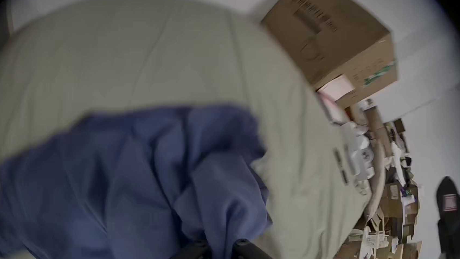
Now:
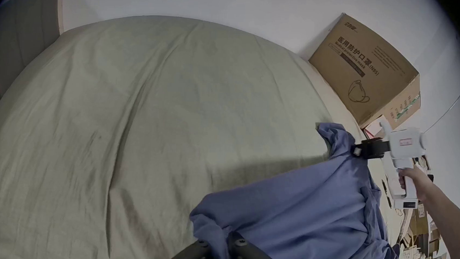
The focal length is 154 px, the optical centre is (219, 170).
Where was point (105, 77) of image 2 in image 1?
out of view
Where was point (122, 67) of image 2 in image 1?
out of view
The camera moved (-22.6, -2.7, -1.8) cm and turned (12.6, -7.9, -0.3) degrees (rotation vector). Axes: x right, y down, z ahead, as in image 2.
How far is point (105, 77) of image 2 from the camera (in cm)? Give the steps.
In image 1: out of view, so can't triangulate
Depth by eye ≈ 19.1 cm
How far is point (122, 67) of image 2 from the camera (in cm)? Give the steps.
In image 1: out of view, so can't triangulate
Depth by eye ≈ 21.3 cm
